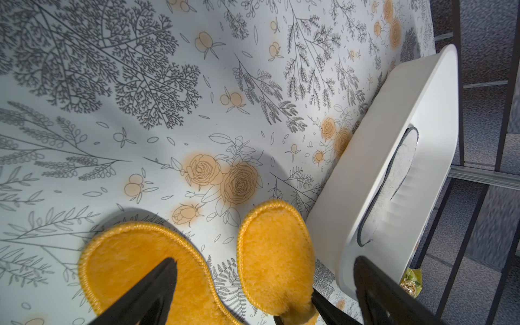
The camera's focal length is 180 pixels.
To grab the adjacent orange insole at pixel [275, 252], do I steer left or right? right
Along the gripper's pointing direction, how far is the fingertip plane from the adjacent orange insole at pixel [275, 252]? 5.3 centimetres
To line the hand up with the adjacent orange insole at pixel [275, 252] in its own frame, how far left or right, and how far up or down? right by 1.2 centimetres; down by 5.8 centimetres
